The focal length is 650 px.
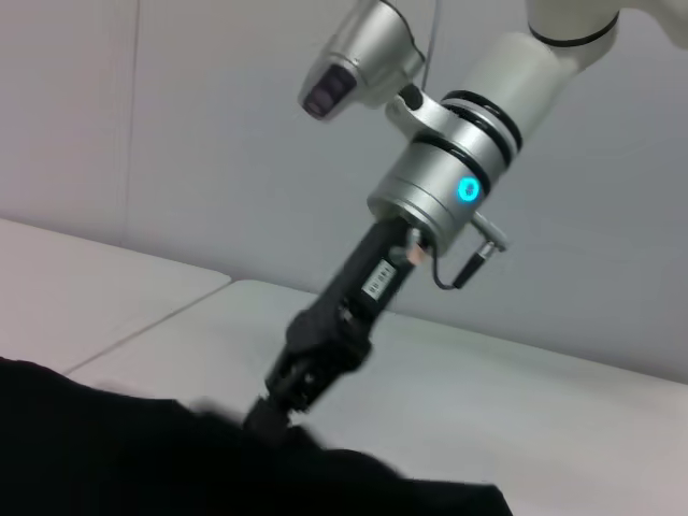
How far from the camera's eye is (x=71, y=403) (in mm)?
489

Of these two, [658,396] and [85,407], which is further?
[658,396]

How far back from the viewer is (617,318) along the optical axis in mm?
762

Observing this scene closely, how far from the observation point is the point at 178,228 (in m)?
0.877

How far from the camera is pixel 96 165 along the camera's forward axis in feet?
2.904

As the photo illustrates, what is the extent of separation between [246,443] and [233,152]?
0.470 meters

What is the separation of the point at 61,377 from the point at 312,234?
0.382 metres

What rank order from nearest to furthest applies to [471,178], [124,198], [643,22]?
[471,178] < [643,22] < [124,198]

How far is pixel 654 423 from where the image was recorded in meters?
0.629

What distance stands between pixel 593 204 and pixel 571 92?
12.6cm

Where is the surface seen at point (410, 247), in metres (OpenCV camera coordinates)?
(0.045, -0.009, 0.405)

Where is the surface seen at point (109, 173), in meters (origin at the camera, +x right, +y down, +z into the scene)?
(-0.305, -0.119, 0.883)

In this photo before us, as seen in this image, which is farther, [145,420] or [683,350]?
[683,350]

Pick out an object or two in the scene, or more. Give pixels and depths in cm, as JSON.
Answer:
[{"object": "black shirt", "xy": [97, 452], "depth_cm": 43.7}, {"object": "pale wall", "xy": [215, 128], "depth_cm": 83.1}]

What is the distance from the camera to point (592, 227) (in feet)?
2.449

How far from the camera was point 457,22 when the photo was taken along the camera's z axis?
0.732m

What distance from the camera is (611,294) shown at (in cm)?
75.8

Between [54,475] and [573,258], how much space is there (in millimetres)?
584
